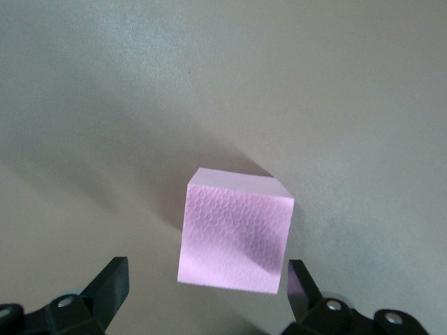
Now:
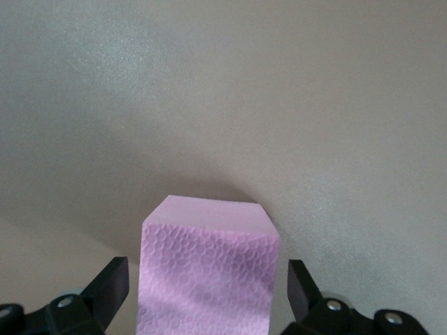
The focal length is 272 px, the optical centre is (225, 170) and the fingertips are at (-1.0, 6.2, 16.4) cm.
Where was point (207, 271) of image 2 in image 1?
[236, 223]
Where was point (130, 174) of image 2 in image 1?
[167, 148]
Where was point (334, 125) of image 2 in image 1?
[342, 113]
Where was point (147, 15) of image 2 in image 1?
[186, 12]
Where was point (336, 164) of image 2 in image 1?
[343, 146]
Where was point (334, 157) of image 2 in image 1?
[342, 140]
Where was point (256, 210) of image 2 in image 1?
[273, 182]
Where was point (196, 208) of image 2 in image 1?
[225, 177]
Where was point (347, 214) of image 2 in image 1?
[350, 190]
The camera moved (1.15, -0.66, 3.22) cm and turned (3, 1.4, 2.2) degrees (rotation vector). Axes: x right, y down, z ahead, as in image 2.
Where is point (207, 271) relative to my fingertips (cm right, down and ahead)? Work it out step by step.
In image 1: (236, 223)
Lens distortion: small
With the camera's turn undone = (236, 223) rotated by (-3, -1.4, -2.2) degrees = (232, 238)
Shift in y = 238 - 271 = -33 px
Pixels from centre = 238 - 170 = 68 px
Depth = (focal length * move down - pixels from centre * move ahead) / shift = (272 * (-0.66) - 68 * 3.22) / (-33) = (-179.52 - 218.96) / (-33) = -398.48 / (-33) = 12.1 cm
Right of the camera = (x - centre x) * depth / focal length = (207 - 225) * 12.1 / 272 = -0.8 cm
Down from the camera = (y - centre y) * depth / focal length = (271 - 170) * 12.1 / 272 = 4.5 cm
From the fingertips = (right, down, depth) - fingertips = (-0.8, 4.5, 12.1) - (-1.0, 6.2, 16.4) = (0.2, -1.7, -4.3) cm
Between the fingers? no
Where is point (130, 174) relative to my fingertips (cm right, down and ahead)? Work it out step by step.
In image 1: (167, 148)
Lens distortion: small
With the camera's turn undone = (167, 148) rotated by (-3, -1.4, -2.2) degrees = (160, 165)
Shift in x = 160 - 130 = 30 px
Pixels from centre = 160 - 225 = -65 px
Depth = (focal length * move right - pixels from centre * move ahead) / shift = (272 * 1.15 - (-65) * 3.22) / 30 = (312.8 - (-209.3)) / 30 = 522.1 / 30 = 17.4 cm
Right of the camera = (x - centre x) * depth / focal length = (130 - 225) * 17.4 / 272 = -6.1 cm
Down from the camera = (y - centre y) * depth / focal length = (174 - 170) * 17.4 / 272 = 0.3 cm
From the fingertips = (right, down, depth) - fingertips = (-6.1, 0.3, 17.4) - (-1.0, 6.2, 16.4) = (-5.1, -5.9, 1.0) cm
Between the fingers? no
